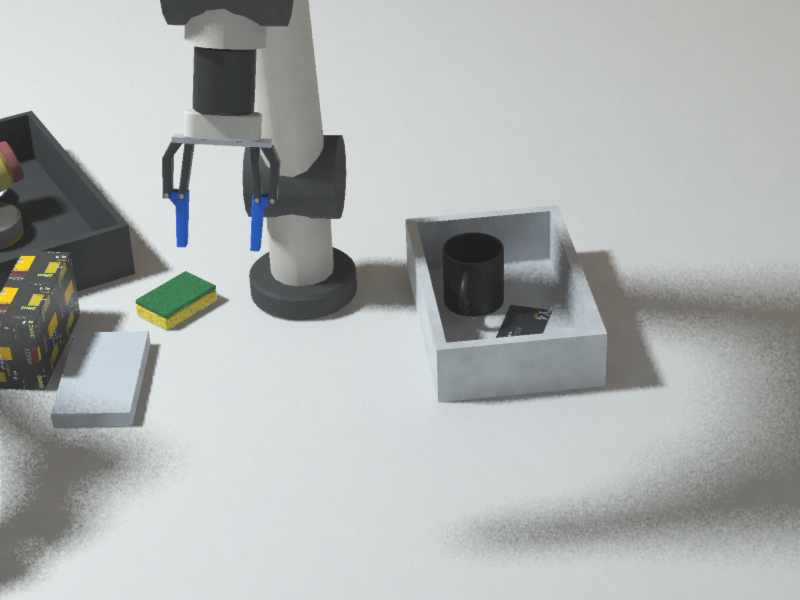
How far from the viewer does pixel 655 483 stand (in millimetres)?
2022

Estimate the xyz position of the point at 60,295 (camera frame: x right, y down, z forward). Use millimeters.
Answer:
(-417, -6, 2256)

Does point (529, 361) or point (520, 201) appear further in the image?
point (520, 201)

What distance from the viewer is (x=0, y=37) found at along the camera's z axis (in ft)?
10.02

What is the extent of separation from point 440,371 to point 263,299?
297 millimetres

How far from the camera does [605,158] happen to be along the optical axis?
263.8 cm

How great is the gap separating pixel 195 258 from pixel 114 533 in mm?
559

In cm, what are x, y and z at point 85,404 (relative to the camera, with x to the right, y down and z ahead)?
(-36.7, 12.2, 214.7)

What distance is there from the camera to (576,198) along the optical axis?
2546mm

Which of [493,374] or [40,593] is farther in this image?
[493,374]

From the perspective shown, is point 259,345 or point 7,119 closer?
point 259,345

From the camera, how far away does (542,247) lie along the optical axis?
2.40 meters

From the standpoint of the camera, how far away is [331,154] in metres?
2.23

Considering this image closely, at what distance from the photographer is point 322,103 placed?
2.81m

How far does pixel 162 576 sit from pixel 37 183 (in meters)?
0.88

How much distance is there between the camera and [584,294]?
2207 mm

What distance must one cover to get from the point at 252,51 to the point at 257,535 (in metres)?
0.53
